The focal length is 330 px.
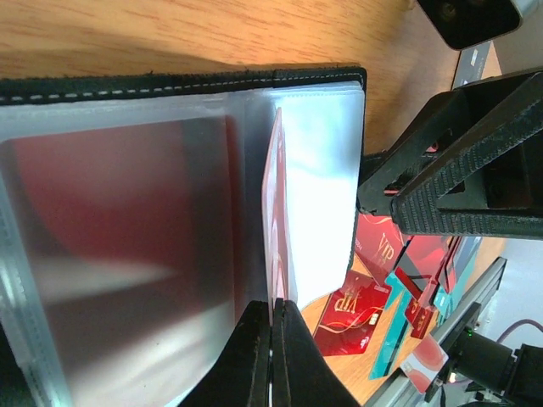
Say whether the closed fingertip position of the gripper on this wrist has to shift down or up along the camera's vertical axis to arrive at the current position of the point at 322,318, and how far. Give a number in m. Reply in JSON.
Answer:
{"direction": "down", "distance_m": 0.031}

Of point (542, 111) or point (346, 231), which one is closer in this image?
point (542, 111)

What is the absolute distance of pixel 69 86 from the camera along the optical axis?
0.07 m

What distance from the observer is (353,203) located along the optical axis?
6.02 inches

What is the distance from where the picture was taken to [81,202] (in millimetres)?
79

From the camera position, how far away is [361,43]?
0.14 m

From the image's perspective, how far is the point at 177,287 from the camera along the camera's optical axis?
105mm

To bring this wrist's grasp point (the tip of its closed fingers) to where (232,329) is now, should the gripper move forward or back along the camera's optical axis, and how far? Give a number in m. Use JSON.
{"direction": "forward", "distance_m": 0.033}

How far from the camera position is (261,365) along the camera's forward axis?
6.6 cm

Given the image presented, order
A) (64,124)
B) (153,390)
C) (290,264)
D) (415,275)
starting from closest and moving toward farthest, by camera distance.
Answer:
1. (64,124)
2. (153,390)
3. (290,264)
4. (415,275)

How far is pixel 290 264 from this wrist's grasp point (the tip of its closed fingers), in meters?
0.04

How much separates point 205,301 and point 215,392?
6.4 cm

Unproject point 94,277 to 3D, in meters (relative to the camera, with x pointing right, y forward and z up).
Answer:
(-0.045, 0.085, -0.020)

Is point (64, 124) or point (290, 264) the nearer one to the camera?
point (64, 124)

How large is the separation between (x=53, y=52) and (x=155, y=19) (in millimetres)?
26

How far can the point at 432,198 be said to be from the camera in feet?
0.41

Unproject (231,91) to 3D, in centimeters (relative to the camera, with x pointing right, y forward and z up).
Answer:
(-1.1, 10.0, 3.3)

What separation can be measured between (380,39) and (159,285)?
0.14m

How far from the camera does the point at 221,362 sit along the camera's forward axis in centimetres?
6.1

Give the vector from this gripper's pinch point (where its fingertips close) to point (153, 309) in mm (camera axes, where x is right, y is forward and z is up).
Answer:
(-36, 5, 1)

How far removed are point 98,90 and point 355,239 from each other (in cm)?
14.9

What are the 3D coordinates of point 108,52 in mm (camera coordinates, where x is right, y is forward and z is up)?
(-37, 77, 35)

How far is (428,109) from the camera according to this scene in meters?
0.17

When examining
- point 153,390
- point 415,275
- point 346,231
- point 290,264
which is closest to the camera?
point 153,390

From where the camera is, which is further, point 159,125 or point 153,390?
point 153,390

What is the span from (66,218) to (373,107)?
142mm

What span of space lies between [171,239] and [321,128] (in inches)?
2.62
